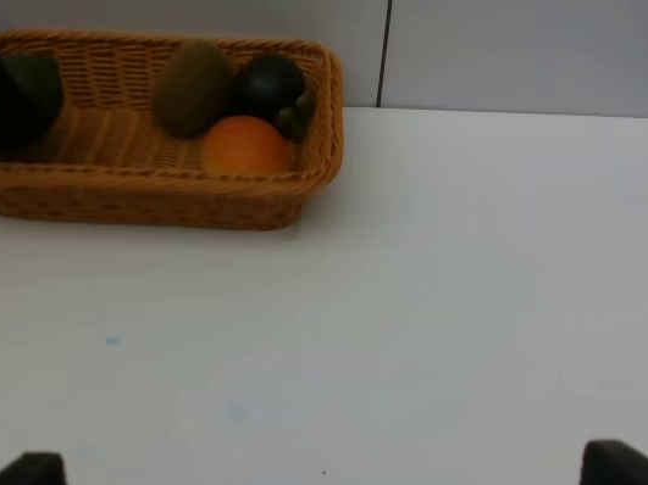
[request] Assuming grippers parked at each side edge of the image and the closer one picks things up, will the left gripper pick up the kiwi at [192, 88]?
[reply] Yes
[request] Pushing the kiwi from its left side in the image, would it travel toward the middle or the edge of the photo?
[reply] The middle
